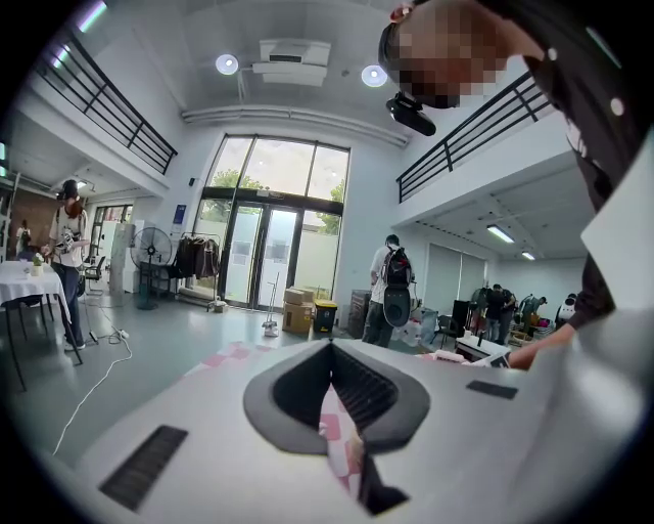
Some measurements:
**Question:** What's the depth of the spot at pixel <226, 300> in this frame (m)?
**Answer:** The camera is 3.116 meters from the spot at pixel <226, 300>.

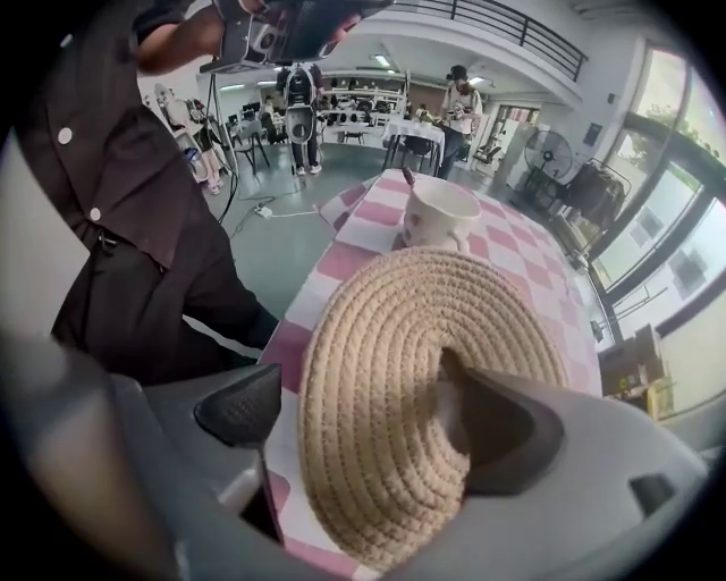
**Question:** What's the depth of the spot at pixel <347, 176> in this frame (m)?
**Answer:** The camera is 2.059 meters from the spot at pixel <347, 176>.

